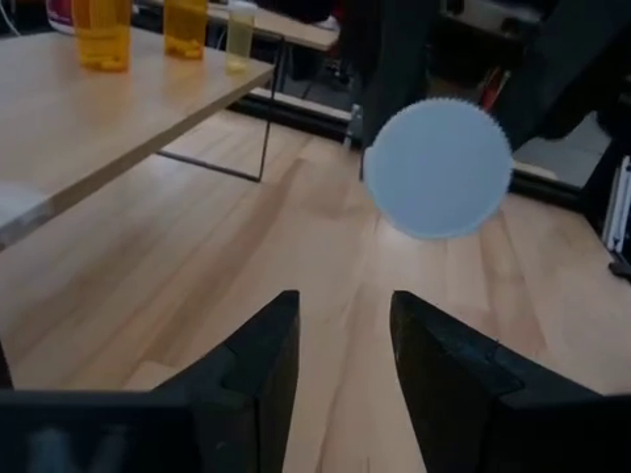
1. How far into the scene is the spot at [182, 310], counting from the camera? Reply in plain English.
Along the camera's viewing axis, the spot at [182, 310] is 34.7 centimetres out.
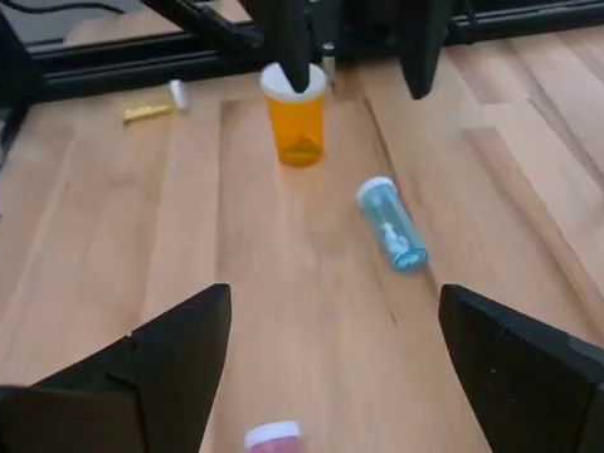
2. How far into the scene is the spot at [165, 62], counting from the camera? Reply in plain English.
Along the camera's viewing axis, the spot at [165, 62] is 41.6 centimetres out.
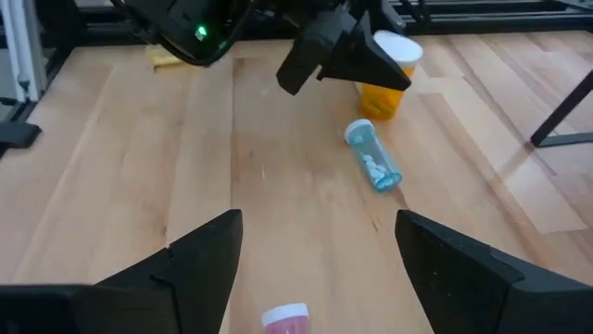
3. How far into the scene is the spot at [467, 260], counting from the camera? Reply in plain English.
Along the camera's viewing axis, the spot at [467, 260] is 6.9 centimetres out.
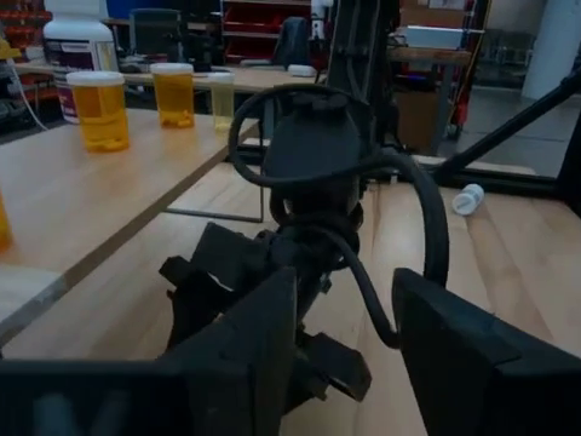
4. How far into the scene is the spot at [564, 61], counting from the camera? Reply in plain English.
Along the camera's viewing axis, the spot at [564, 61] is 443.5 centimetres out.
